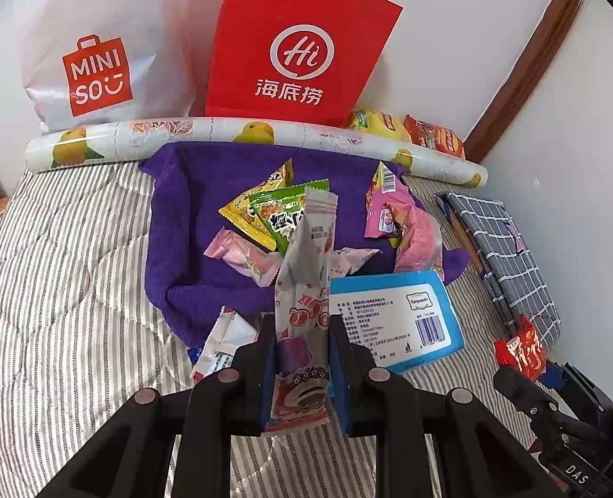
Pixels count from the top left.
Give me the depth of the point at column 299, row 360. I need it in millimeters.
From the viewpoint of this photo, the point at column 299, row 360 is 104 mm away.
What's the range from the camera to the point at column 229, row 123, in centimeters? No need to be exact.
The range from the camera to the point at column 229, row 123 is 31 cm.
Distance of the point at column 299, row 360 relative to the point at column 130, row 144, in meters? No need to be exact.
Going straight from the point at column 130, row 144 to the point at column 299, row 360 covers 0.32 m.
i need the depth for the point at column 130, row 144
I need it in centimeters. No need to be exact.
Looking through the camera, the point at column 130, row 144 is about 27 cm away.
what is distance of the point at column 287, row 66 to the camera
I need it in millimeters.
Looking through the camera, the point at column 287, row 66 is about 308 mm away.
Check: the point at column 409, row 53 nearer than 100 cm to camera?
Yes
